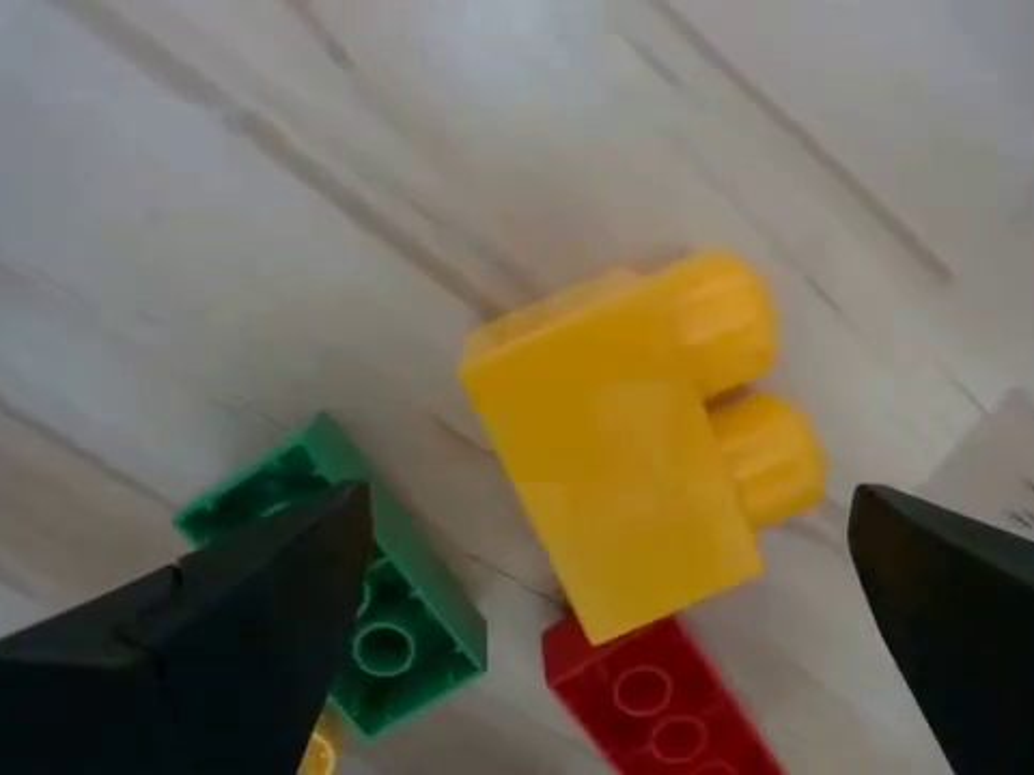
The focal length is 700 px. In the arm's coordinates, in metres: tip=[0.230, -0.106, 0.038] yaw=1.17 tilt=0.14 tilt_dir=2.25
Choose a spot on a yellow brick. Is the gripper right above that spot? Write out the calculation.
Yellow brick: at (636, 442)
Going straight down, the gripper lands at: (600, 464)
Gap right in the image: about 0.006 m
Gap up in the image: about 0.004 m
Image right, in the arm's axes = (cos(yaw), sin(yaw)) = (cos(1.17), sin(1.17)) = (0.390, 0.921)
Image up, in the arm's axes = (-sin(yaw), cos(yaw)) = (-0.921, 0.390)
Move = gap right * image right + gap up * image up = 0.006 * (0.390, 0.921) + 0.004 * (-0.921, 0.390) = (-0.001, 0.007) m
New position = tip + move = (0.230, -0.106) + (-0.001, 0.007) = (0.229, -0.099) m
Distance to move = sqrt((-0.001)^2 + 0.007^2) = 0.007 m
Lined up (within 0.02 m)? 0.007 < 0.02, so yes
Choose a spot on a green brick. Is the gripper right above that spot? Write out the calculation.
Green brick: at (423, 608)
Going straight down, the gripper lands at: (600, 464)
Gap right in the image: about -0.035 m
Gap up in the image: about -0.038 m
Image right, in the arm's axes = (cos(yaw), sin(yaw)) = (cos(1.17), sin(1.17)) = (0.390, 0.921)
Image up, in the arm's axes = (-sin(yaw), cos(yaw)) = (-0.921, 0.390)
Move = gap right * image right + gap up * image up = -0.035 * (0.390, 0.921) + (-0.038) * (-0.921, 0.390) = (0.021, -0.047) m
New position = tip + move = (0.230, -0.106) + (0.021, -0.047) = (0.251, -0.153) m
Distance to move = sqrt(0.021^2 + (-0.047)^2) = 0.051 m
Lined up (within 0.02 m)? 0.051 >= 0.02, so no
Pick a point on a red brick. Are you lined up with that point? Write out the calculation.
Red brick: at (662, 694)
Going straight down, the gripper lands at: (600, 464)
Gap right in the image: about 0.017 m
Gap up in the image: about -0.058 m
Image right, in the arm's axes = (cos(yaw), sin(yaw)) = (cos(1.17), sin(1.17)) = (0.390, 0.921)
Image up, in the arm's axes = (-sin(yaw), cos(yaw)) = (-0.921, 0.390)
Move = gap right * image right + gap up * image up = 0.017 * (0.390, 0.921) + (-0.058) * (-0.921, 0.390) = (0.060, -0.007) m
New position = tip + move = (0.230, -0.106) + (0.060, -0.007) = (0.290, -0.113) m
Distance to move = sqrt(0.060^2 + (-0.007)^2) = 0.060 m
Lined up (within 0.02 m)? 0.060 >= 0.02, so no
